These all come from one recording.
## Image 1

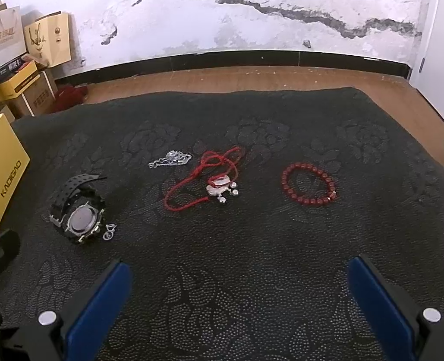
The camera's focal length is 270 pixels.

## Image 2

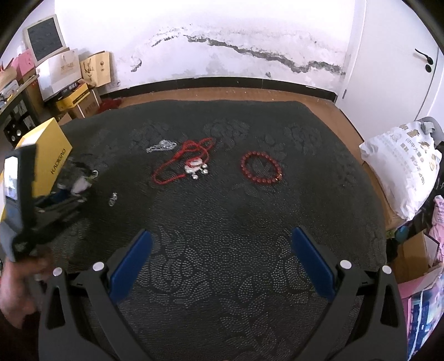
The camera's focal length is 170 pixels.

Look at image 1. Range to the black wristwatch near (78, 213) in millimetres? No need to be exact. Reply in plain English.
That's 261 mm.
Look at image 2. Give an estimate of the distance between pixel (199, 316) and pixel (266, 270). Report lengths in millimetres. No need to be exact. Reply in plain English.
Close to 97 mm.
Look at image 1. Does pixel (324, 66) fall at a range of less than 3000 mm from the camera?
Yes.
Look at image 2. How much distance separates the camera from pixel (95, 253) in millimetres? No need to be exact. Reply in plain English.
Roughly 180 mm.
